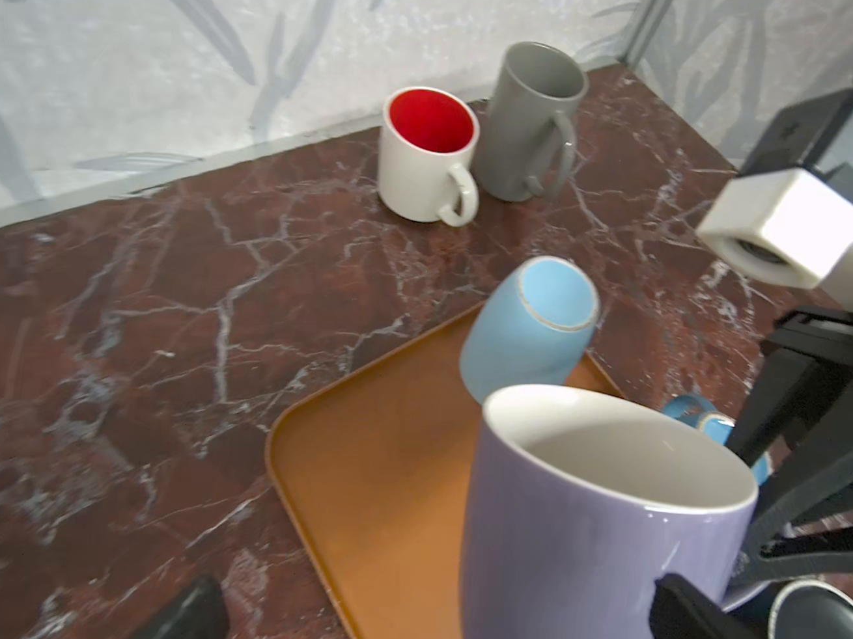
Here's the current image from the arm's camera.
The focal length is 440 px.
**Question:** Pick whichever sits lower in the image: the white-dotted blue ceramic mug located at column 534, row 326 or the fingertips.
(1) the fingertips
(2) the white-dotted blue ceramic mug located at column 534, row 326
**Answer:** (1)

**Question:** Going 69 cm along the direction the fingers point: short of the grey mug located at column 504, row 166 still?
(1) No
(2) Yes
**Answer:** (1)

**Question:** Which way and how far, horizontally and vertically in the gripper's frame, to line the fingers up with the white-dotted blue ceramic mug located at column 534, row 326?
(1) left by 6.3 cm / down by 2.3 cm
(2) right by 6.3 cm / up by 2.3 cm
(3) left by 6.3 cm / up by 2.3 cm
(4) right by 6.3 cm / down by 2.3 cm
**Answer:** (4)

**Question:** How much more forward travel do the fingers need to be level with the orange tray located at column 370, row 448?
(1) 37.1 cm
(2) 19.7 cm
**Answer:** (2)

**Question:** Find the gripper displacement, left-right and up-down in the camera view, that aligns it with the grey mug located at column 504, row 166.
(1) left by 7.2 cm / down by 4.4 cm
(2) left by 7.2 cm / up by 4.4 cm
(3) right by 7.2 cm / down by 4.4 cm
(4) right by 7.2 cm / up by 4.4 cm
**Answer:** (4)

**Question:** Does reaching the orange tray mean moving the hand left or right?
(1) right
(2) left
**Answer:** (2)

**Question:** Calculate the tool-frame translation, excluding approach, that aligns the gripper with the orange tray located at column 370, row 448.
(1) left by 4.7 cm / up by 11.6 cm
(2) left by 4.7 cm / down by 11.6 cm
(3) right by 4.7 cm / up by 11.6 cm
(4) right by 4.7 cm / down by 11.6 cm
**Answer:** (2)

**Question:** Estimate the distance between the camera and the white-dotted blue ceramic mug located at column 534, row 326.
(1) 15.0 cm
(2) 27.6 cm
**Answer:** (2)

